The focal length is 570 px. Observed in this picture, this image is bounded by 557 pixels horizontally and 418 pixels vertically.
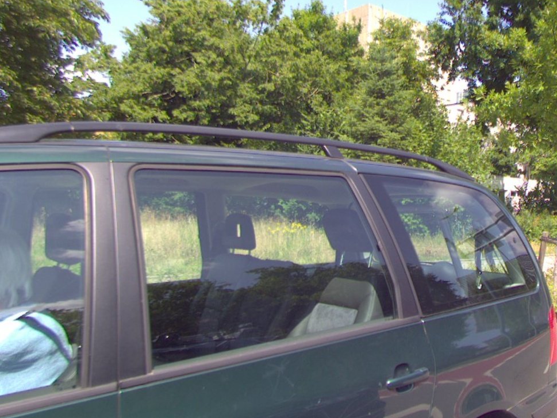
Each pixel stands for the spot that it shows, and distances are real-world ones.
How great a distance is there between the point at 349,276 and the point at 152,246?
6.94ft

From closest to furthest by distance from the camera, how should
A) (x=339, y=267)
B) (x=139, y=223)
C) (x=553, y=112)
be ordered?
(x=139, y=223), (x=339, y=267), (x=553, y=112)

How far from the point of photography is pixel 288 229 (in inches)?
71.3

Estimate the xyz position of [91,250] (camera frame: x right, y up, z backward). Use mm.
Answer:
(-691, -152, -2284)

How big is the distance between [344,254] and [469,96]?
608 centimetres

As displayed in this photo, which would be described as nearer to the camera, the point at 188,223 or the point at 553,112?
the point at 188,223

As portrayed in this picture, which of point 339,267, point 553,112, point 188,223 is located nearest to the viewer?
point 188,223

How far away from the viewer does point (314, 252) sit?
2.27m

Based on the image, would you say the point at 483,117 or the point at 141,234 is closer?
the point at 141,234

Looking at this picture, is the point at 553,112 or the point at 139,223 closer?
the point at 139,223

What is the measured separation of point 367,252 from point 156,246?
2.20 metres

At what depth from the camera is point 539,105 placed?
8.27 metres

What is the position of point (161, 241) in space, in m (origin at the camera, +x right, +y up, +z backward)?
(-0.33, -0.09, -1.73)

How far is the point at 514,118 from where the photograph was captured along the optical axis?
848 centimetres

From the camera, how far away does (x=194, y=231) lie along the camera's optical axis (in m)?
1.70

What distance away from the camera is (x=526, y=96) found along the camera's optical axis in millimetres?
8276

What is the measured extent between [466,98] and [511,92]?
720mm

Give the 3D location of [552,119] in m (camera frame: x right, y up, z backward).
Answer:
(4.21, 1.34, -8.28)

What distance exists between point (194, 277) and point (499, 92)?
652cm

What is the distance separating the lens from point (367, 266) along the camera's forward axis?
3621mm

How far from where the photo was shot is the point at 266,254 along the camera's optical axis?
9.03 feet

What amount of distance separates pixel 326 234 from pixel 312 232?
0.56 feet

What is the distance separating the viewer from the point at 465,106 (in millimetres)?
8775
